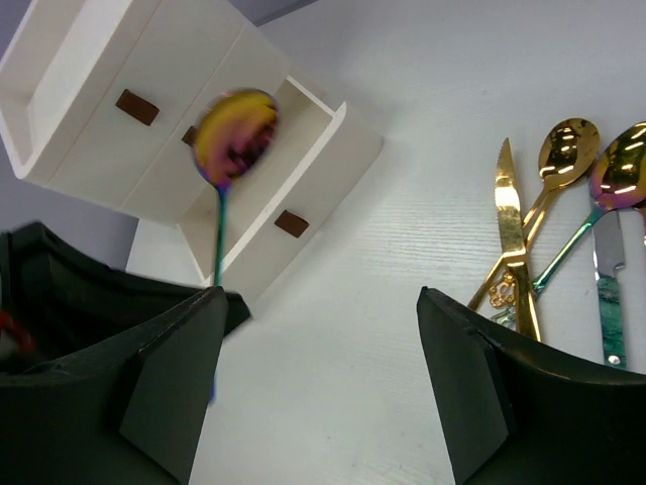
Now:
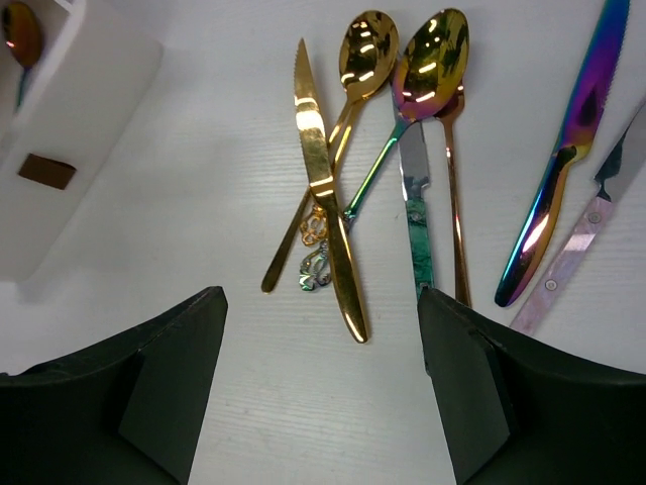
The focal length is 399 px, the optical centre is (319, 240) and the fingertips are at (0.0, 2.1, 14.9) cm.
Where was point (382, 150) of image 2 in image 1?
[575, 232]
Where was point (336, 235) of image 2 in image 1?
[525, 302]
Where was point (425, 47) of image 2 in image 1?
[628, 149]
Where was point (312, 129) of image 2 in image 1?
[509, 209]
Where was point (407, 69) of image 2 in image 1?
[607, 166]
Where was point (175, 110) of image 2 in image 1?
[388, 186]
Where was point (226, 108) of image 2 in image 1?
[432, 187]
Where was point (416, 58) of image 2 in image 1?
[618, 157]
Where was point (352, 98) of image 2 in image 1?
[549, 187]
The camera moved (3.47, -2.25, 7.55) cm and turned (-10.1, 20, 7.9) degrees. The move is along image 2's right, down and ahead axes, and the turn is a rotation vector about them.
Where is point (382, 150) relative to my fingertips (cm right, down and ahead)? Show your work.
Match in image 1: (575, 232)
Lens distortion: small, but the point shifts too little to triangulate reliably
Depth ~ 27.1 cm
Right of the camera = (x - centre x) * depth / focal length = (382 - 319) * 27.1 / 399 = 4.3 cm
Down from the camera = (y - centre y) * depth / focal length = (150 - 240) * 27.1 / 399 = -6.1 cm
Offset = (right, down, depth) - fingertips = (4.3, -6.1, 27.1) - (0.0, 2.1, 14.9) = (4.3, -8.2, 12.2) cm
Between the fingers? no
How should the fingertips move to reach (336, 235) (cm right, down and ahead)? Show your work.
Match in image 1: (525, 302)
Lens distortion: small
Without the rotation = (525, 302) rotated by (10.1, -20, -7.9) degrees = (371, 211)
Disparity in x = 371 - 336 = 35 px
Pixels from centre = 371 - 319 = 52 px
Depth = (focal length * move right - pixels from centre * move ahead) / disparity = (399 * 3.47 - 52 * 7.55) / 35 = (1384.53 - 392.6) / 35 = 991.93 / 35 = 28.3 cm
Right of the camera = (x - centre x) * depth / focal length = (336 - 319) * 28.3 / 399 = 1.2 cm
Down from the camera = (y - centre y) * depth / focal length = (235 - 240) * 28.3 / 399 = -0.4 cm
Offset = (right, down, depth) - fingertips = (1.2, -0.4, 28.3) - (0.0, 2.1, 14.9) = (1.2, -2.5, 13.4) cm
Between the fingers? no
